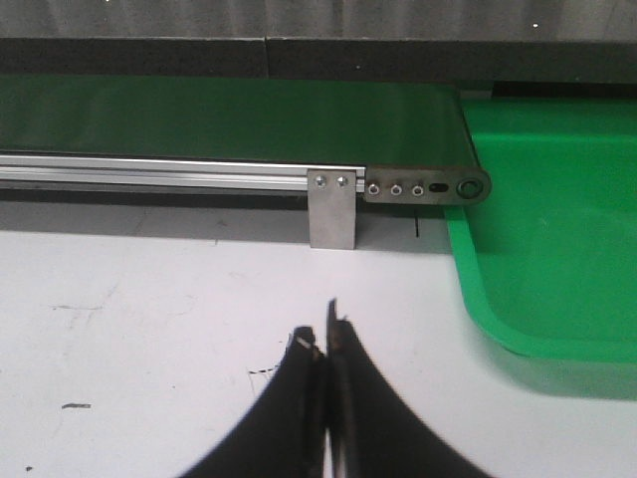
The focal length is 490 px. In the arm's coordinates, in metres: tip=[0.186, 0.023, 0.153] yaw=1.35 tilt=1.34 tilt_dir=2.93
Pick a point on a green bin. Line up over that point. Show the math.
Green bin: at (556, 229)
Spot straight below the gripper: below the picture
Gap right in the picture: about 0.177 m
Gap up in the picture: about 0.236 m
Picture right, in the arm's axes = (cos(yaw), sin(yaw)) = (cos(1.35), sin(1.35)) = (0.219, 0.976)
Picture up, in the arm's axes = (-sin(yaw), cos(yaw)) = (-0.976, 0.219)
Move = gap right * picture right + gap up * picture up = 0.177 * (0.219, 0.976) + 0.236 * (-0.976, 0.219) = (-0.192, 0.224) m
New position = tip + move = (0.186, 0.023) + (-0.192, 0.224) = (-0.006, 0.247) m
Length of the move = sqrt((-0.192)^2 + 0.224^2) = 0.295 m
Lined up before moving (within 0.02 m)? 0.295 >= 0.02, so no
